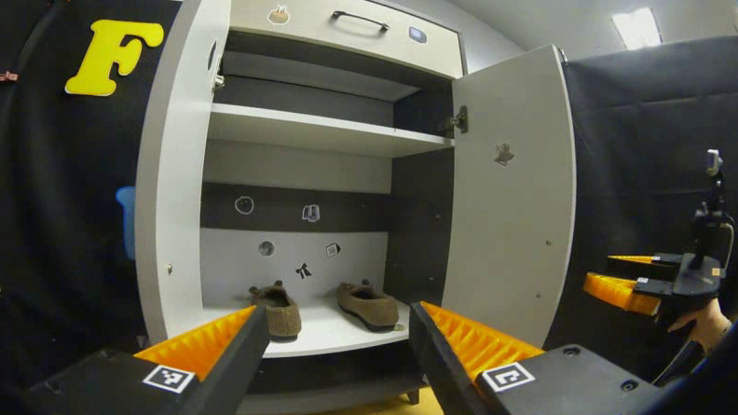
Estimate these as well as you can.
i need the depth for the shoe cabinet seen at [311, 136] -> 587mm
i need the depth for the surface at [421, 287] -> 701mm
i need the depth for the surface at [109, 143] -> 604mm
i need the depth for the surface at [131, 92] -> 626mm
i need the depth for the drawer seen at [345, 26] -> 477mm
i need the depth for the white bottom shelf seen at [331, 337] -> 555mm
